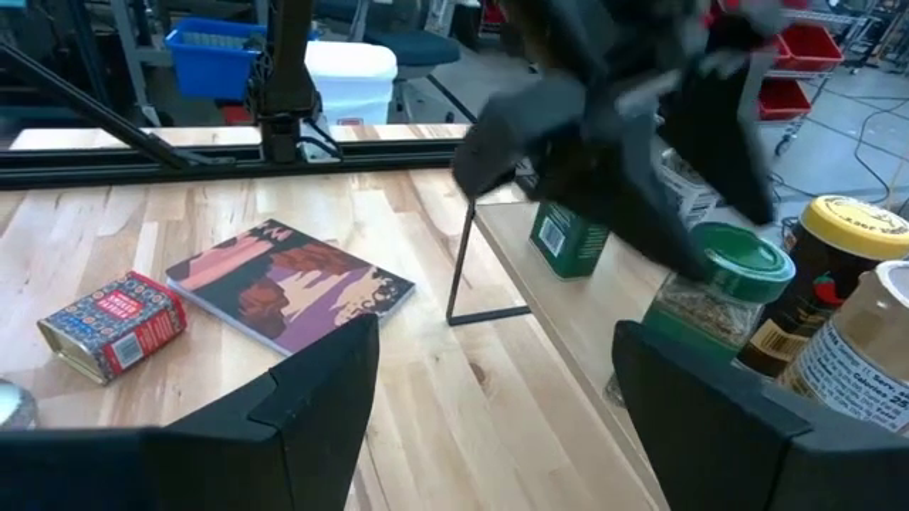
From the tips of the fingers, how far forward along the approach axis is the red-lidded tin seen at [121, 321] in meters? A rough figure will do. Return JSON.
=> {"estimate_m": 0.24}
